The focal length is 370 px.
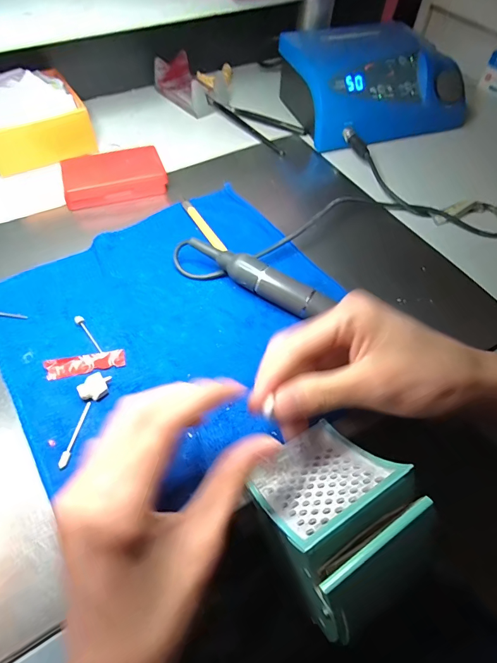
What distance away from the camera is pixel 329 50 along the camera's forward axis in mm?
471

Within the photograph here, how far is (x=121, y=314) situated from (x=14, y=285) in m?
0.110

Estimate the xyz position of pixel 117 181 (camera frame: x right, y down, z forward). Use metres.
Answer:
(-0.140, -0.161, 0.398)

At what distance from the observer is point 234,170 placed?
46.0 cm

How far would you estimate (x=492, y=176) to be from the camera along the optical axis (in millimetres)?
596

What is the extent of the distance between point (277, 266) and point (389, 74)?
1.023 feet

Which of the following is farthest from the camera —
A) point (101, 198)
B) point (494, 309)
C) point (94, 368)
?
point (101, 198)

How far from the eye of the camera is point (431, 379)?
0.210m

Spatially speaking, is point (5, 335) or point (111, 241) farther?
point (111, 241)

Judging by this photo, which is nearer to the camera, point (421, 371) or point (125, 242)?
point (421, 371)

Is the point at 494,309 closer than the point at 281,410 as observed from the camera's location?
No

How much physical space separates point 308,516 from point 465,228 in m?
0.358

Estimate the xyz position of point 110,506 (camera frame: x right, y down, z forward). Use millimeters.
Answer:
(-57, 72, 153)

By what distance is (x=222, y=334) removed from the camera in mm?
320

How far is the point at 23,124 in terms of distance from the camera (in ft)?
1.361

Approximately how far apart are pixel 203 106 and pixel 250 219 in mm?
233

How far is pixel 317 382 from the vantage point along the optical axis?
0.217m

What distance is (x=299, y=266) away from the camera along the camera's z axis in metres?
0.367

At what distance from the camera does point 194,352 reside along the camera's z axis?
0.309 m

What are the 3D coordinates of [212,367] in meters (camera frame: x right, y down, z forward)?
(-0.029, 0.029, 0.302)

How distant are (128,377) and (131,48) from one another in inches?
19.08

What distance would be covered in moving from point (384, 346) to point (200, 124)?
0.449m

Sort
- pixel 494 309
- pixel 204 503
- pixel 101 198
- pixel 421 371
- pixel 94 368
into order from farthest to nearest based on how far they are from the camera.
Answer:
pixel 101 198
pixel 494 309
pixel 94 368
pixel 421 371
pixel 204 503
